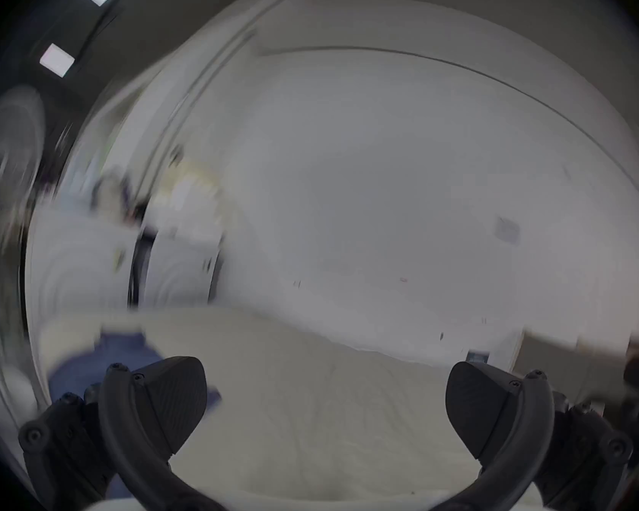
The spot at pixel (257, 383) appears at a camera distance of 2.0 ft.
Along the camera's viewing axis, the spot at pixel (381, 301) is 4.1 ft out.
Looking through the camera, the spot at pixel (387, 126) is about 4.7 ft away.
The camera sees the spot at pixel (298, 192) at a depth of 5.0 ft.
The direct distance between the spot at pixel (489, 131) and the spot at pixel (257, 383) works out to 7.3 ft.
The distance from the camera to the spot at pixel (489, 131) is 4.0 ft.
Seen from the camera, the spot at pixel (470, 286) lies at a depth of 3.7 ft.
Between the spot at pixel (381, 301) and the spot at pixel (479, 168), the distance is 4.0 ft.
